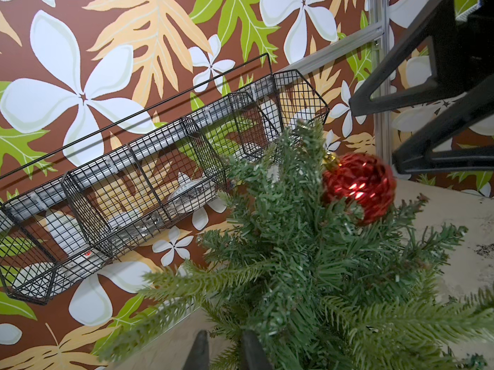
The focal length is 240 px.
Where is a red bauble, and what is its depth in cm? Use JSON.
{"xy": [359, 177], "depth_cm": 17.4}
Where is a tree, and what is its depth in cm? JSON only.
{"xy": [324, 282], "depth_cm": 19.9}
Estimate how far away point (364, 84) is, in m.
0.18
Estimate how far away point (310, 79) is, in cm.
59.5
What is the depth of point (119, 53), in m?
0.41
